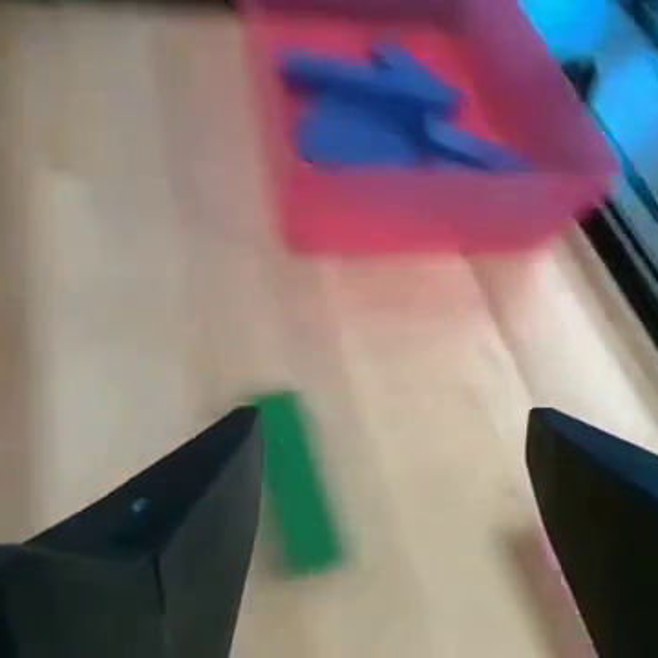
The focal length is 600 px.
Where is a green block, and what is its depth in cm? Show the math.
Position in the image: (298, 501)
Edges: (270, 395), (318, 571)
Size in pixels = sqrt((318 - 270)^2 + (571 - 395)^2) = 182 px
Real size: about 7.4 cm
Depth = focal length * real size / size in pixels = 600 * 7.4 / 182 = 24.4 cm
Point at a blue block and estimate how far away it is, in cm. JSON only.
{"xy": [348, 137], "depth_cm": 36.5}
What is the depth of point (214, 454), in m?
0.084
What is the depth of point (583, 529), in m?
0.087
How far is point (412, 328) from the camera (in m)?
0.313
